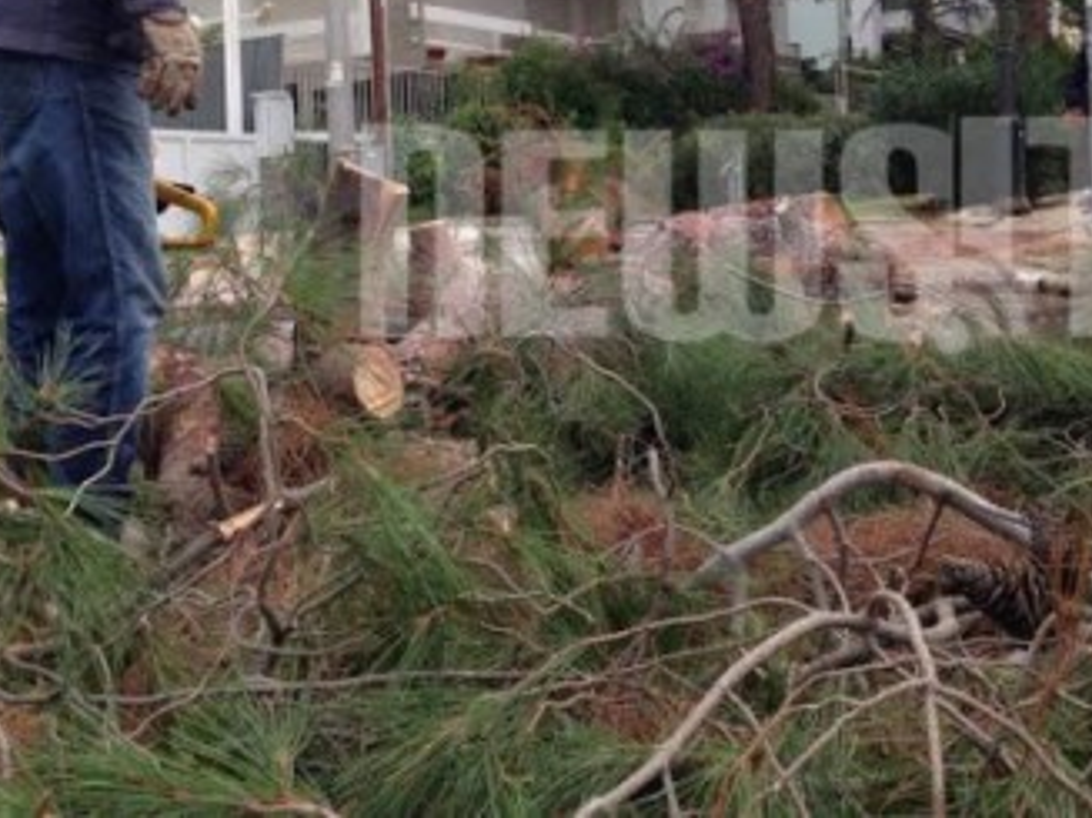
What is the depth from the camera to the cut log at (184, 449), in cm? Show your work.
Edge pixels: (178, 350), (187, 530)
Physical size across the line of sight ~ 34.3 cm
Size in pixels = sqrt((187 - 178)**2 + (530 - 350)**2) = 180 px
Focal length ~ 1500 px
Distance = focal length * physical size / size in pixels = 1500 * 34.3 / 180 = 285.8 cm
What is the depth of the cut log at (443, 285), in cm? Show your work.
Edge pixels: (447, 218), (447, 339)
Physical size across the line of sight ~ 33.0 cm
Size in pixels = 339 - 218 = 121 px
Distance = focal length * physical size / size in pixels = 1500 * 33.0 / 121 = 409.1 cm
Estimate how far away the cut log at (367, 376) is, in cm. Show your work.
Edge pixels: (318, 380), (406, 380)
Physical size across the line of sight ~ 19.3 cm
Size in pixels = 406 - 318 = 88 px
Distance = focal length * physical size / size in pixels = 1500 * 19.3 / 88 = 329.0 cm
